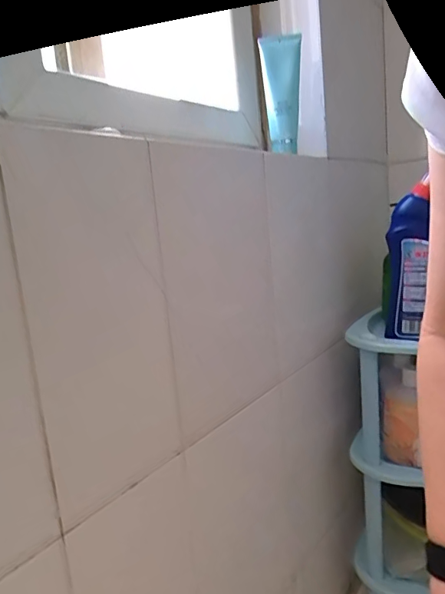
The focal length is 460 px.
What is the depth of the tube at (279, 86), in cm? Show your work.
Opposite edges: (279, 35), (279, 152)
Real size ≈ 18.1 cm
Size in pixels = 152 - 35 = 117 px
Depth = focal length × real size / size in pixels = 460 × 18.1 / 117 = 71.2 cm
